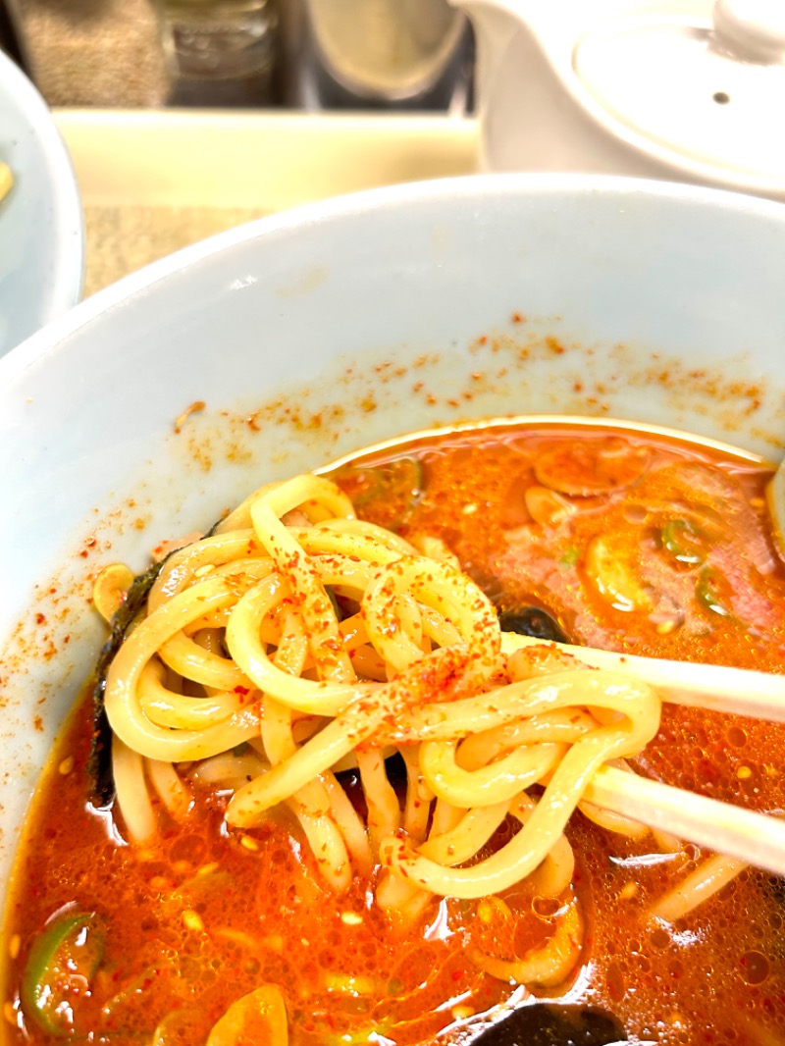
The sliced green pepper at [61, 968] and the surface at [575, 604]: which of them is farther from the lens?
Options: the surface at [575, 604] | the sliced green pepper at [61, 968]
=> the surface at [575, 604]
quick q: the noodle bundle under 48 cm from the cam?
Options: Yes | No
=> Yes
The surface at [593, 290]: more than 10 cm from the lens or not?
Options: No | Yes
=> Yes
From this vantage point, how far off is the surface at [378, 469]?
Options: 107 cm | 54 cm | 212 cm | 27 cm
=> 27 cm
